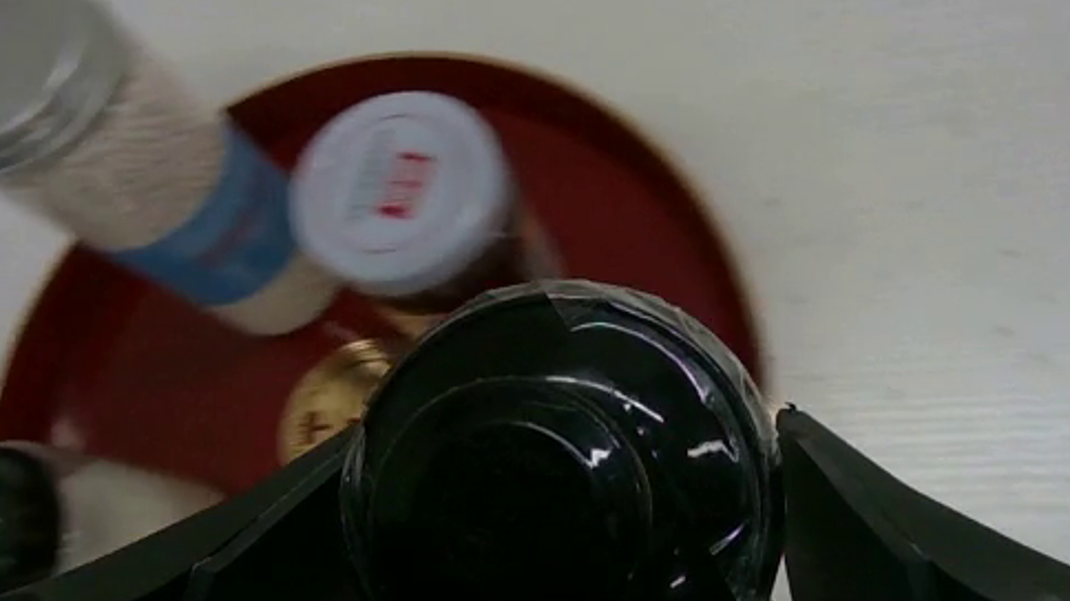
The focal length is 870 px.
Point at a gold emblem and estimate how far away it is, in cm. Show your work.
Position in the image: (330, 394)
Edges: (278, 439), (385, 353)
Apparent size = √((385 - 278)² + (439 - 353)²) = 137 px
Actual size ≈ 5.2 cm
Depth = focal length · actual size / apparent size = 870 · 5.2 / 137 = 33.0 cm
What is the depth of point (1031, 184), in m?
0.32
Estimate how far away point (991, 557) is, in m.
0.08
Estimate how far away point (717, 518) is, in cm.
10.5
